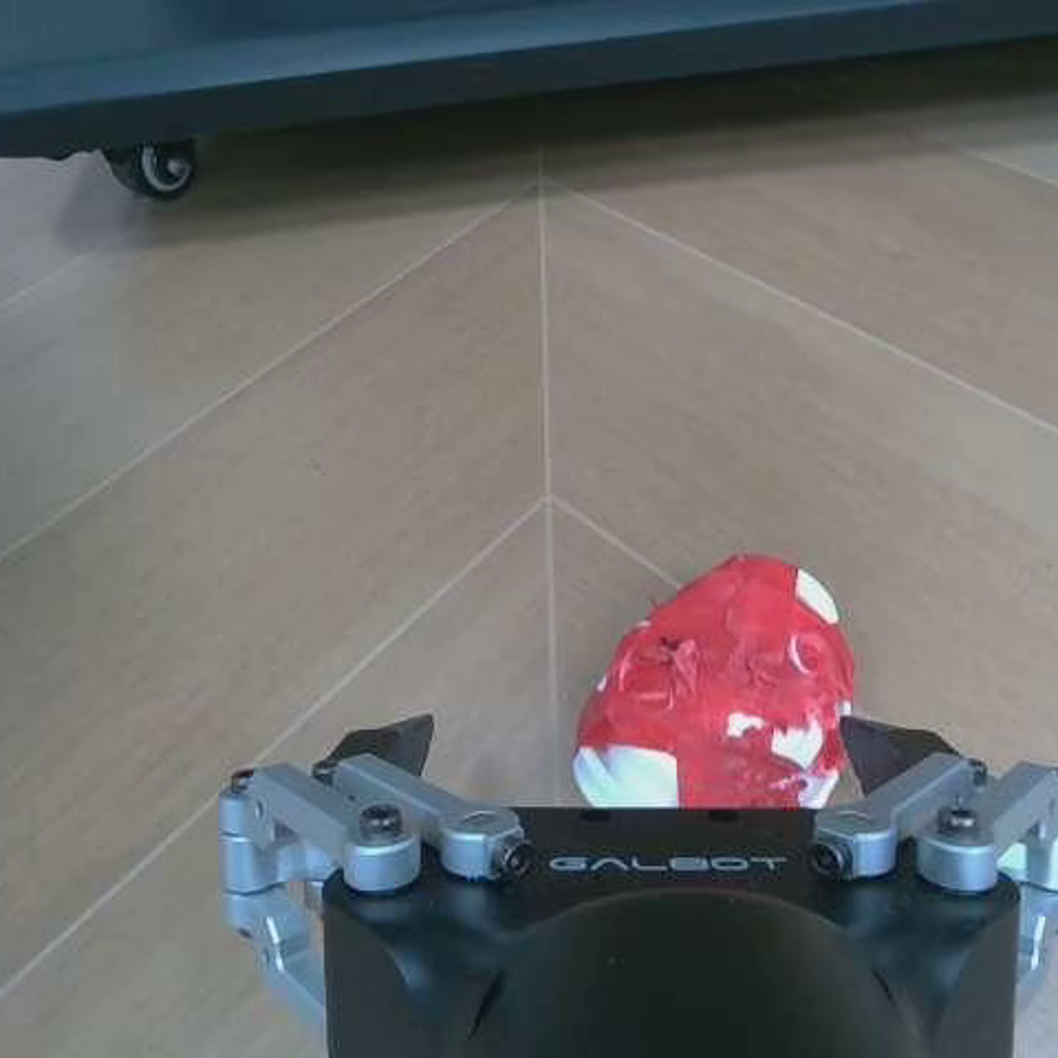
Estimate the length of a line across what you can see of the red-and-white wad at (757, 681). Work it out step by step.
Actual size: about 7.0 cm
Opposite edges: (603, 680), (854, 683)
Size in pixels = sqrt((854 - 603)^2 + (683 - 680)^2) = 251 px
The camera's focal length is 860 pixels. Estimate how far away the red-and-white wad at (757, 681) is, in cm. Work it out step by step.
Depth = focal length * actual size / size in pixels = 860 * 7.0 / 251 = 24.0 cm
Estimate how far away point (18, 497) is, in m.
0.335
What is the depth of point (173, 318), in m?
0.390
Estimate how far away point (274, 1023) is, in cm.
22.4
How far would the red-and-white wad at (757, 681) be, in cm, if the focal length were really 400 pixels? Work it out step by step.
Depth = focal length * actual size / size in pixels = 400 * 7.0 / 251 = 11.2 cm
